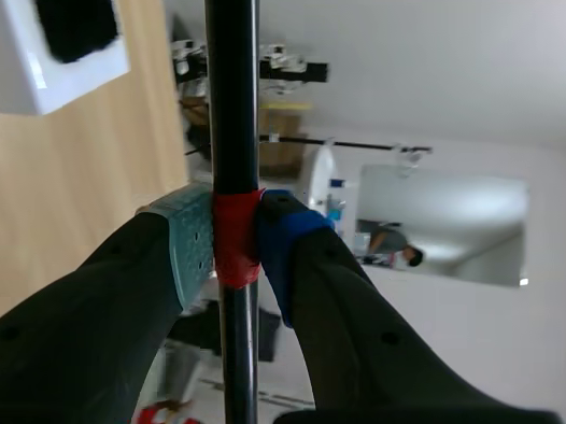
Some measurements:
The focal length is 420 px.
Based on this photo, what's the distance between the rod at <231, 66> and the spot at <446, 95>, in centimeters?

225

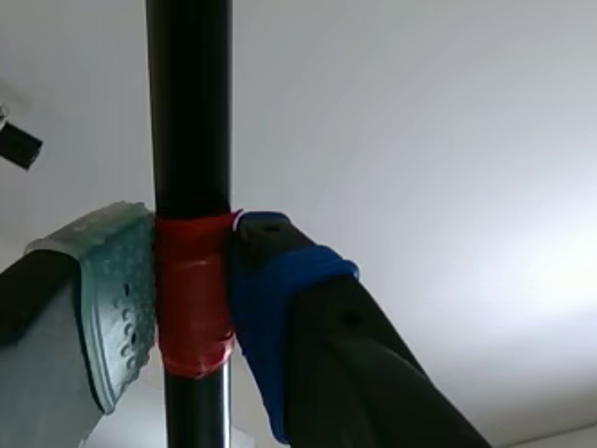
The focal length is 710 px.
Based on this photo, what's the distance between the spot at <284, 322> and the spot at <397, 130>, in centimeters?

142

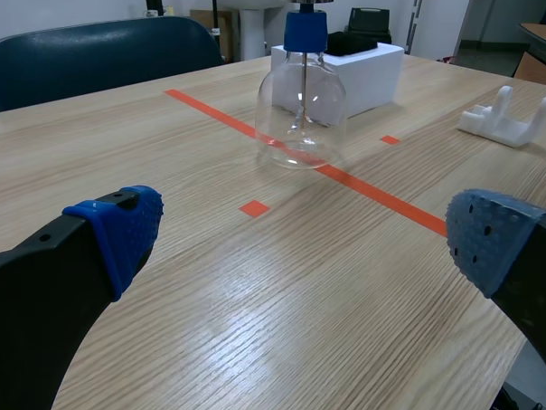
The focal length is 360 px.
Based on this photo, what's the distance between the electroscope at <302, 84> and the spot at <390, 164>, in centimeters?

13

